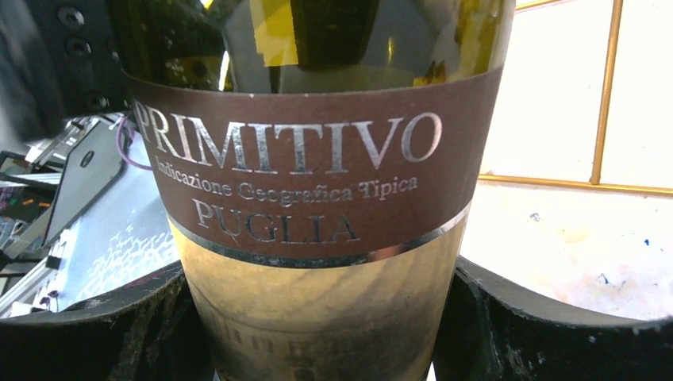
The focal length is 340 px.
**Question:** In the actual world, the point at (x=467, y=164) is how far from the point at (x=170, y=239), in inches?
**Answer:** About 21.5 inches, straight-line.

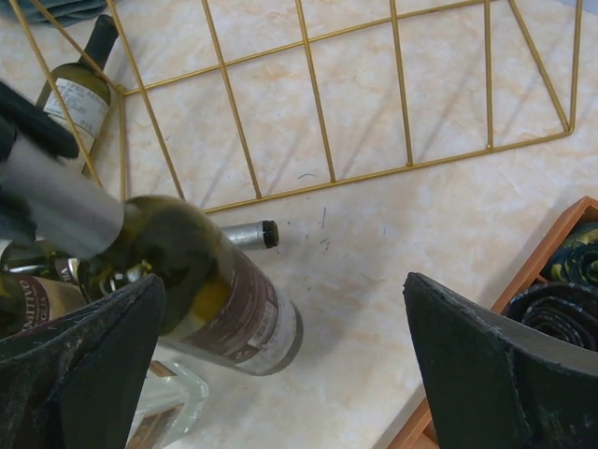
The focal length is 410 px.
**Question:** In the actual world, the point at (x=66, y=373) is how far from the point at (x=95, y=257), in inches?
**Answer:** About 3.6 inches, straight-line.

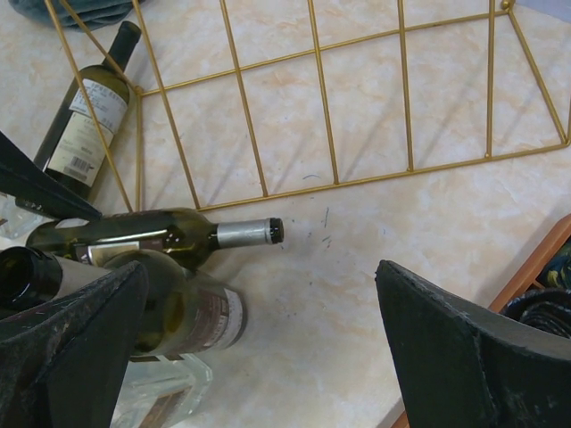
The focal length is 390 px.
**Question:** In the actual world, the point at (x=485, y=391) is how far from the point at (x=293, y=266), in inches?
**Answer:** About 14.4 inches, straight-line.

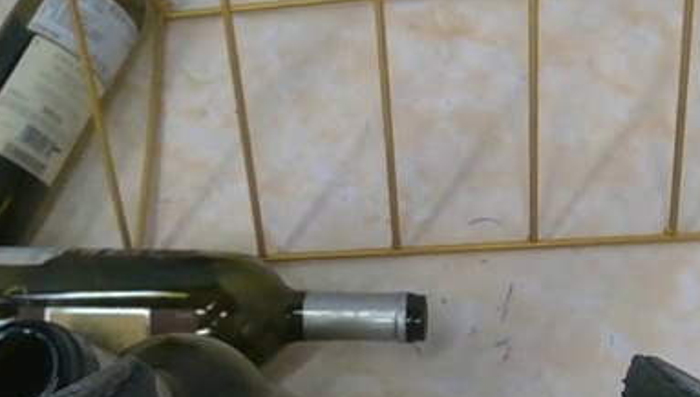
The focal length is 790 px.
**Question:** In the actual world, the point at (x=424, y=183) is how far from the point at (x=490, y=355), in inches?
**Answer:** About 4.8 inches, straight-line.

